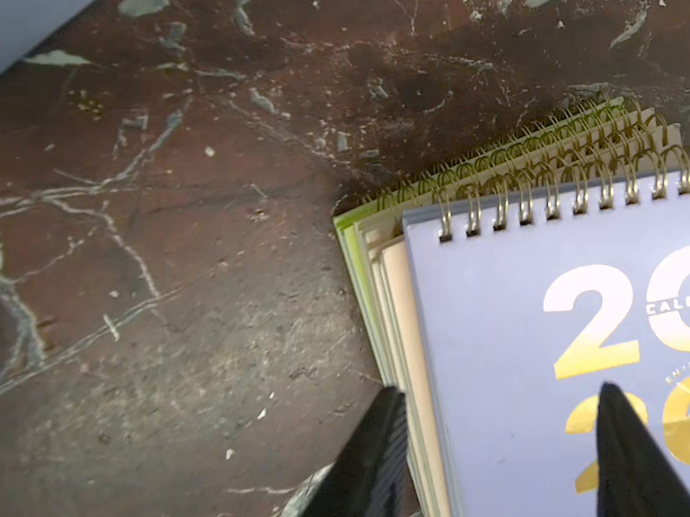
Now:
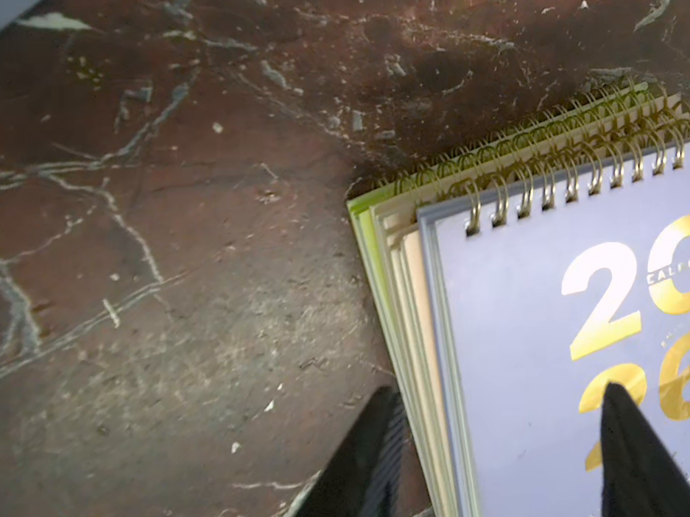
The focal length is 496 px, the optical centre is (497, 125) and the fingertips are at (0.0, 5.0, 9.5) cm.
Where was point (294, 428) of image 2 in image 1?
[285, 435]
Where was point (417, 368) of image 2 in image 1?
[400, 376]
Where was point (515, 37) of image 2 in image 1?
[494, 58]
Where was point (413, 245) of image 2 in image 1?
[394, 258]
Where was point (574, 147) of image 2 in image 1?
[548, 162]
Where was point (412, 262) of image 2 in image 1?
[392, 274]
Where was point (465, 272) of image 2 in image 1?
[441, 283]
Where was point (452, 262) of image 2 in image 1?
[425, 268]
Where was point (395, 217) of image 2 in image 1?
[377, 231]
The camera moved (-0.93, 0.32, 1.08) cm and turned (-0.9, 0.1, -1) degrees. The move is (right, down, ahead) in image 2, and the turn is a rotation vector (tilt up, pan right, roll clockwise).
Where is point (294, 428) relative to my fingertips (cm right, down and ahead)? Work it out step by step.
Match in image 1: (285, 435)
Lens distortion: small
Without the rotation = (285, 435) rotated by (0.9, -0.1, 1) degrees = (281, 421)
Disparity in x = 281 - 294 = -13 px
Pixels from centre = 281 - 497 = -216 px
Depth = (focal length * move right - pixels from centre * move ahead) / disparity = (496 * (-0.93) - (-216) * 1.08) / (-13) = (-461.28 - (-233.28)) / (-13) = -228 / (-13) = 17.5 cm
Right of the camera ~ -7.2 cm
Down from the camera ~ 10.1 cm
From the fingertips = (right, down, depth) - fingertips = (-7.2, 10.1, 17.5) - (0.0, 5.0, 9.5) = (-7.2, 5.1, 8.0) cm
Would closing now pinch that exact spot? no
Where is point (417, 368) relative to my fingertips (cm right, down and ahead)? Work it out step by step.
Match in image 1: (400, 376)
Lens distortion: small
Without the rotation = (400, 376) rotated by (0.9, -0.1, 1) degrees = (396, 365)
Disparity in x = 396 - 417 = -21 px
Pixels from centre = 396 - 497 = -101 px
Depth = (focal length * move right - pixels from centre * move ahead) / disparity = (496 * (-0.93) - (-101) * 1.08) / (-21) = (-461.28 - (-109.08)) / (-21) = -352.2 / (-21) = 16.8 cm
Right of the camera ~ -2.7 cm
Down from the camera ~ 7.7 cm
From the fingertips = (right, down, depth) - fingertips = (-2.7, 7.7, 16.8) - (0.0, 5.0, 9.5) = (-2.7, 2.7, 7.3) cm
Would closing now pinch that exact spot? no
